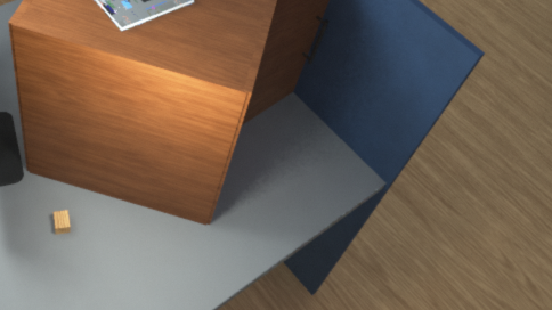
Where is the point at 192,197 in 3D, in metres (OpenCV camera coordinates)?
(-0.192, 0.098, 1.464)

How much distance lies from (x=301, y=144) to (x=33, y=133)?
2.355ft

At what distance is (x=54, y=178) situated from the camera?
59.46 inches

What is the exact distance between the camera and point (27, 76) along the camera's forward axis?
1226 millimetres

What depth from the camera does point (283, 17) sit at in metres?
1.455

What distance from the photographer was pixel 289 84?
5.889 feet

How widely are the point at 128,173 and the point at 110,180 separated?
2.60 inches

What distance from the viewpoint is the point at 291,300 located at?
2.306 meters

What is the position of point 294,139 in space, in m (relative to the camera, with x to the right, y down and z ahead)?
(0.051, -0.043, 1.765)

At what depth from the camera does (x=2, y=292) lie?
4.389ft

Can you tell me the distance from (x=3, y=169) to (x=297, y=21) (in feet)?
2.589

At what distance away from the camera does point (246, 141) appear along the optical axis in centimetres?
172.2

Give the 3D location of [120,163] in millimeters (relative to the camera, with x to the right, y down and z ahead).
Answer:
(-347, 20, 1408)

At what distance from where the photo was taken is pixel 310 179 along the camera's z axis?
170.1cm

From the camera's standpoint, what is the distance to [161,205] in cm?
151.7

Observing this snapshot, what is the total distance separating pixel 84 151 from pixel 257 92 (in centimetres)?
48.6
